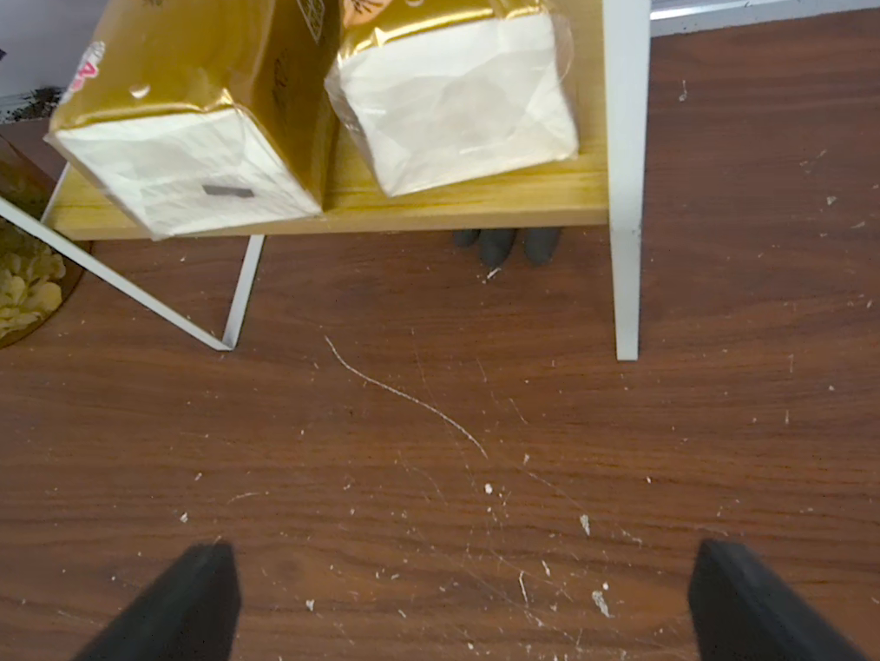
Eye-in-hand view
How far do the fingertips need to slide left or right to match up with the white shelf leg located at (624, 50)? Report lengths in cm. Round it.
Measured left/right from the fingertips, the white shelf leg located at (624, 50) sits 5 centimetres to the right.
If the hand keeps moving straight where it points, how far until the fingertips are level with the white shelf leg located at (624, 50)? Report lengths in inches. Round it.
The axial distance from the jaws to the white shelf leg located at (624, 50) is 4 inches.
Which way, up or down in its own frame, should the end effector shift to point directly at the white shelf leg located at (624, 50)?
To aim directly at the white shelf leg located at (624, 50), the end effector must shift, in its own frame, up.
